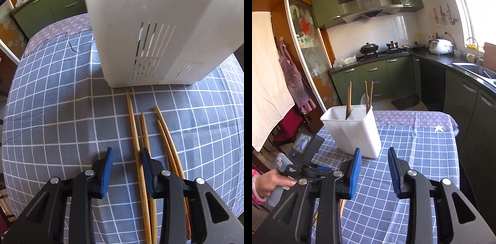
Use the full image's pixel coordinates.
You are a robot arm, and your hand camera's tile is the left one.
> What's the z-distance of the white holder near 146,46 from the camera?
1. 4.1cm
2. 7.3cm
2. 7.3cm
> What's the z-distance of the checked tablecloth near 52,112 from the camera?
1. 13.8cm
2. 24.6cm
1. 13.8cm
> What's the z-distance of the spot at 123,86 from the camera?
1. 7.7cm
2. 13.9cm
2. 13.9cm
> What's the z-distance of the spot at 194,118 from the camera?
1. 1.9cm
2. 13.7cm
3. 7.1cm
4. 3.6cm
2. 13.7cm
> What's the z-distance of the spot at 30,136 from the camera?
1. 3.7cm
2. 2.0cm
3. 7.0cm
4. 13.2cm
4. 13.2cm
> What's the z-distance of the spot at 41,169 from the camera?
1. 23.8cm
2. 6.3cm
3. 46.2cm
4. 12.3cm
4. 12.3cm
